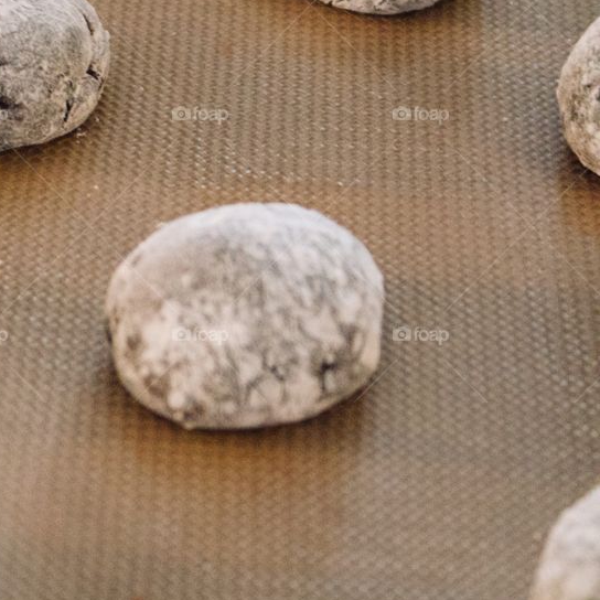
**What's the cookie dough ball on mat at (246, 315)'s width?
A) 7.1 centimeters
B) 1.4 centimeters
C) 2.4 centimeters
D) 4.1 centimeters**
D) 4.1 centimeters

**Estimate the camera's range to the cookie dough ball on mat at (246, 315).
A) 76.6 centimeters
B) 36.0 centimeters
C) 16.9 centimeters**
B) 36.0 centimeters

